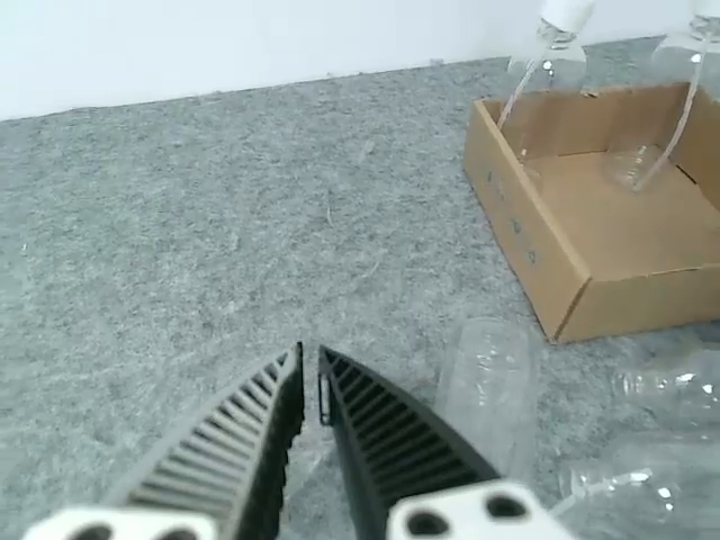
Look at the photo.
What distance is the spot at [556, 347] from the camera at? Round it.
0.23 m
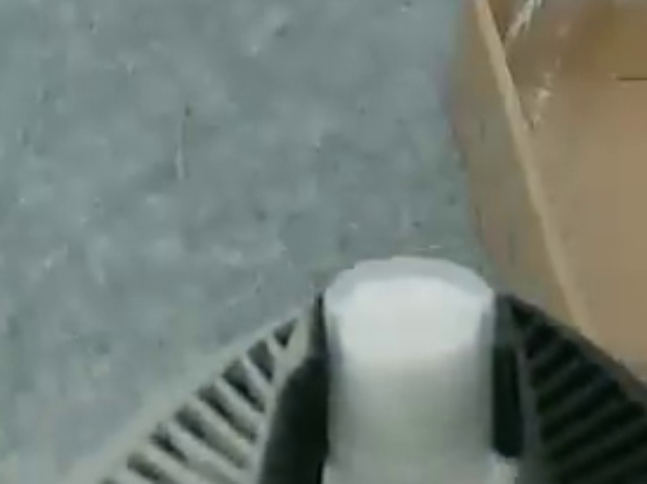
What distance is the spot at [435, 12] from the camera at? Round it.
0.49 m
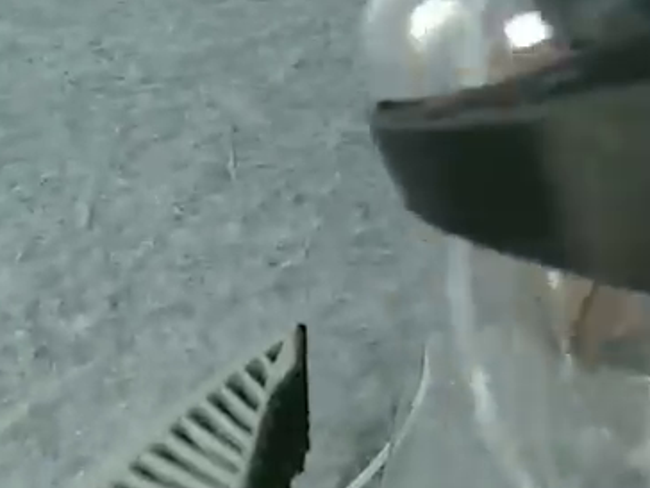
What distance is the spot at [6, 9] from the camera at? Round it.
0.43 m
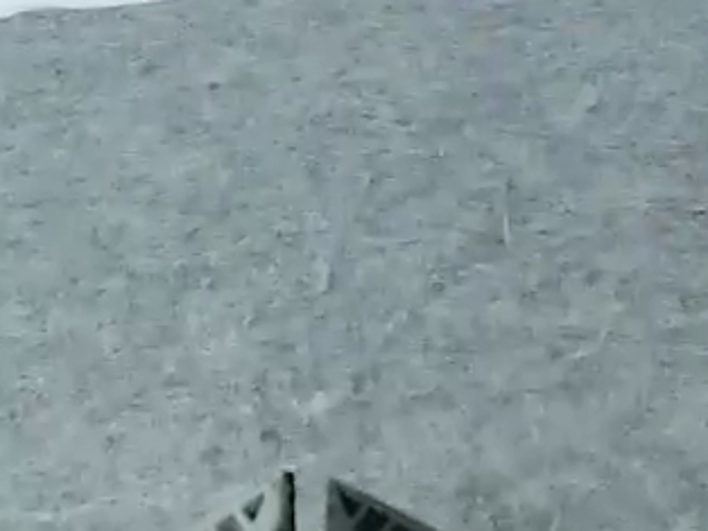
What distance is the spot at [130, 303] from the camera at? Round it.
0.30 m
